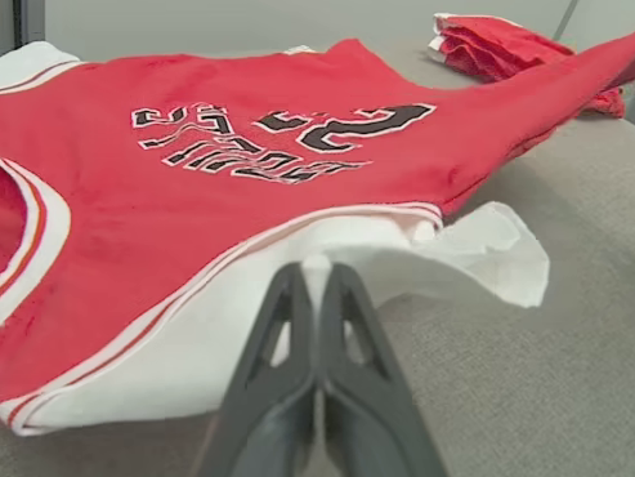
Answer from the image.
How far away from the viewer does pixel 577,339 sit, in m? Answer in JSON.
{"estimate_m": 0.342}
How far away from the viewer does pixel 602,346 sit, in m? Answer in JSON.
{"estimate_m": 0.346}
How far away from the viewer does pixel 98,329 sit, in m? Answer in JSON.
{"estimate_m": 0.230}
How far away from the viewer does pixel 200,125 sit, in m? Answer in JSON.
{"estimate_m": 0.392}
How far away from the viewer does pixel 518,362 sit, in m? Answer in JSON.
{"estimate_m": 0.315}
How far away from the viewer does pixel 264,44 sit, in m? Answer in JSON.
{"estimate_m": 0.906}
